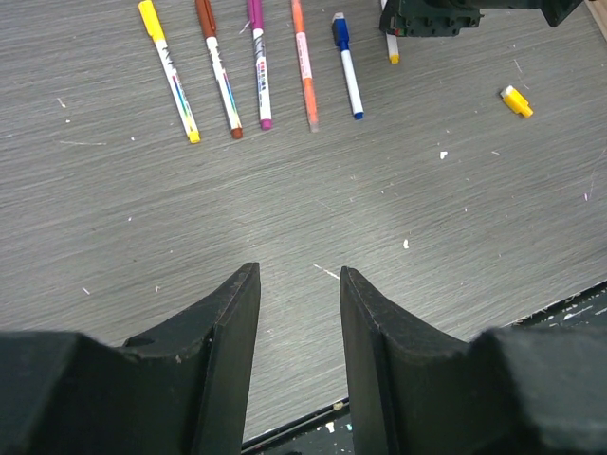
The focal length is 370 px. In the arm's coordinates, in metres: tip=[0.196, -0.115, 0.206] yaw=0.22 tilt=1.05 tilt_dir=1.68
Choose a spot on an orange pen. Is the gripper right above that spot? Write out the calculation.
Orange pen: at (298, 16)
Where the gripper would land: (257, 279)
Error right in the image ~ 0.032 m
Error up in the image ~ 0.264 m
Image right, in the arm's axes = (cos(yaw), sin(yaw)) = (cos(0.22), sin(0.22)) = (0.976, 0.218)
Image up, in the arm's axes = (-sin(yaw), cos(yaw)) = (-0.218, 0.976)
Move = error right * image right + error up * image up = 0.032 * (0.976, 0.218) + 0.264 * (-0.218, 0.976) = (-0.026, 0.265) m
Goal = tip + move = (0.196, -0.115) + (-0.026, 0.265) = (0.170, 0.150) m
Distance to move = sqrt((-0.026)**2 + 0.265**2) = 0.266 m
Lined up (within 0.02 m)? 0.266 >= 0.02, so no
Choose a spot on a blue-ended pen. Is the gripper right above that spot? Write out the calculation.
Blue-ended pen: at (340, 27)
Where the gripper would land: (257, 279)
Error right in the image ~ 0.074 m
Error up in the image ~ 0.253 m
Image right, in the arm's axes = (cos(yaw), sin(yaw)) = (cos(0.22), sin(0.22)) = (0.976, 0.218)
Image up, in the arm's axes = (-sin(yaw), cos(yaw)) = (-0.218, 0.976)
Move = error right * image right + error up * image up = 0.074 * (0.976, 0.218) + 0.253 * (-0.218, 0.976) = (0.017, 0.263) m
Goal = tip + move = (0.196, -0.115) + (0.017, 0.263) = (0.213, 0.148) m
Distance to move = sqrt(0.017**2 + 0.263**2) = 0.264 m
Lined up (within 0.02 m)? 0.264 >= 0.02, so no
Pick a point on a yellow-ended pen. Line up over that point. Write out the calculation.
Yellow-ended pen: at (161, 42)
Where the gripper would land: (257, 279)
Error right in the image ~ -0.095 m
Error up in the image ~ 0.216 m
Image right, in the arm's axes = (cos(yaw), sin(yaw)) = (cos(0.22), sin(0.22)) = (0.976, 0.218)
Image up, in the arm's axes = (-sin(yaw), cos(yaw)) = (-0.218, 0.976)
Move = error right * image right + error up * image up = -0.095 * (0.976, 0.218) + 0.216 * (-0.218, 0.976) = (-0.140, 0.190) m
Goal = tip + move = (0.196, -0.115) + (-0.140, 0.190) = (0.056, 0.075) m
Distance to move = sqrt((-0.140)**2 + 0.190**2) = 0.236 m
Lined up before the move (within 0.02 m)? 0.236 >= 0.02, so no
